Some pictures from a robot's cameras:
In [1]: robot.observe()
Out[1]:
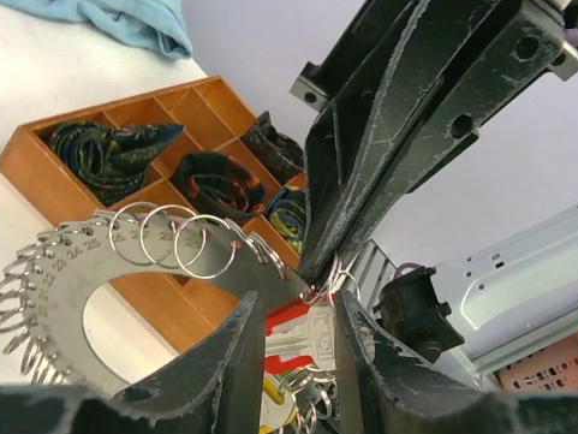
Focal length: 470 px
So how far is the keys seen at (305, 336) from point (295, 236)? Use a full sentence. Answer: Taking depth into account, the keys seen at (305, 336) and point (295, 236) are 34.7 cm apart.
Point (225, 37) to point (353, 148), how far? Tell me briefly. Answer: Straight-line distance, point (225, 37) to point (353, 148): 64.0 cm.
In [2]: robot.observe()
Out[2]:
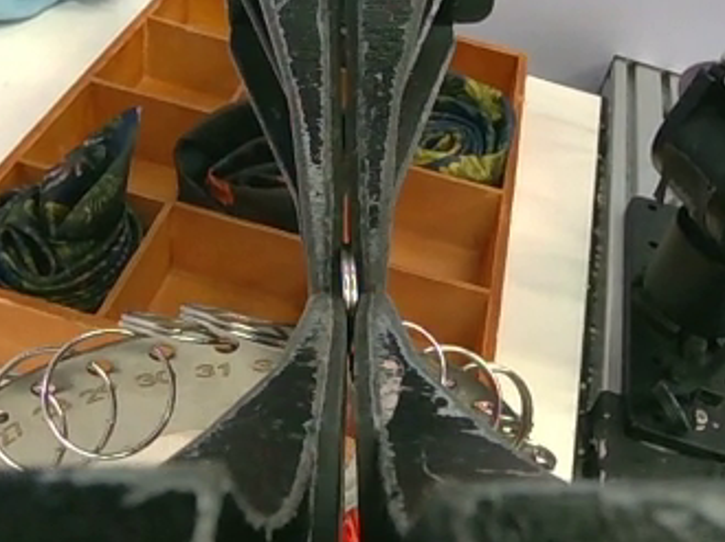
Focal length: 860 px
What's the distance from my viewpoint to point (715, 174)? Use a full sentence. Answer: Looking through the camera, point (715, 174) is about 40.5 cm away.
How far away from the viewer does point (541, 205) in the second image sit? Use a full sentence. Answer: Along the camera's viewing axis, point (541, 205) in the second image is 56.5 cm out.
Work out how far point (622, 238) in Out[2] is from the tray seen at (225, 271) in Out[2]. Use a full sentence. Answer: The distance from point (622, 238) in Out[2] to the tray seen at (225, 271) in Out[2] is 25.4 cm.
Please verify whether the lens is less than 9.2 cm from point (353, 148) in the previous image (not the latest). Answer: no
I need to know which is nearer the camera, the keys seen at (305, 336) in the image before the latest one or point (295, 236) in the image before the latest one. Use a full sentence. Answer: When the keys seen at (305, 336) in the image before the latest one and point (295, 236) in the image before the latest one are compared by distance to the camera, the closer is the keys seen at (305, 336) in the image before the latest one.
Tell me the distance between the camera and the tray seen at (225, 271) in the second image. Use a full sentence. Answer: Measured from the camera, the tray seen at (225, 271) in the second image is 44.7 cm away.
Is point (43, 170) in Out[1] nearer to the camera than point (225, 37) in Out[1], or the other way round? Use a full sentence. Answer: Comparing point (225, 37) in Out[1] and point (43, 170) in Out[1], the smaller distance from the camera belongs to point (43, 170) in Out[1].
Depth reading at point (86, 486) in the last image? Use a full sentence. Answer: The estimated depth of point (86, 486) in the last image from the camera is 3.5 cm.
